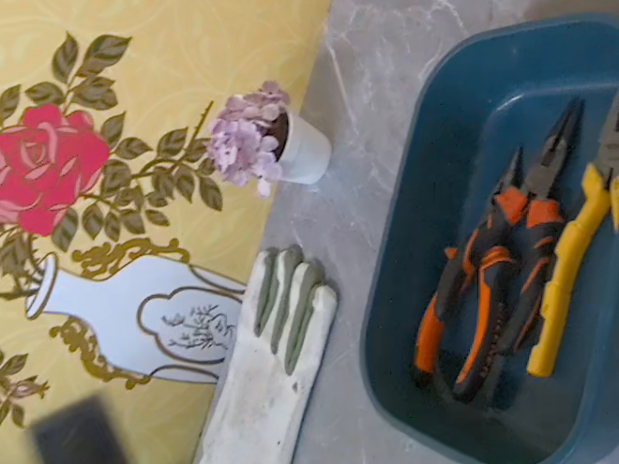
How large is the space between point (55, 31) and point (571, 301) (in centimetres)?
50.3

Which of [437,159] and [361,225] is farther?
[361,225]

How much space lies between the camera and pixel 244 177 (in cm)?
58.9

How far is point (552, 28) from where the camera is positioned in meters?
0.38

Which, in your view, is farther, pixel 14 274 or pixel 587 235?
pixel 14 274

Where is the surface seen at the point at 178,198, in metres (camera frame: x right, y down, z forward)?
(-0.147, -0.037, 0.694)

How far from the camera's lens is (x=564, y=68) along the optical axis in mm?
422

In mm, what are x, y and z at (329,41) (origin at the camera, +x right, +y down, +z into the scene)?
(20, -195, 679)

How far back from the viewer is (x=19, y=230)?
609 millimetres

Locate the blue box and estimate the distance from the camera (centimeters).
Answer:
(472, 121), 46.8 centimeters

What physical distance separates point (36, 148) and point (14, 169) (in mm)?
28

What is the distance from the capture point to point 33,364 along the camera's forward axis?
2.099 feet

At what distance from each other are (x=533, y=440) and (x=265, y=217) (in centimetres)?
36.5

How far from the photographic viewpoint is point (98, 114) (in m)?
0.63

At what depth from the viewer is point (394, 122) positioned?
1.854 ft

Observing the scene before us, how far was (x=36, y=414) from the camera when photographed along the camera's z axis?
0.65 meters

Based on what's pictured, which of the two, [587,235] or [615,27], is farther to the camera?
[587,235]

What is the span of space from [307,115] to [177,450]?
392 mm
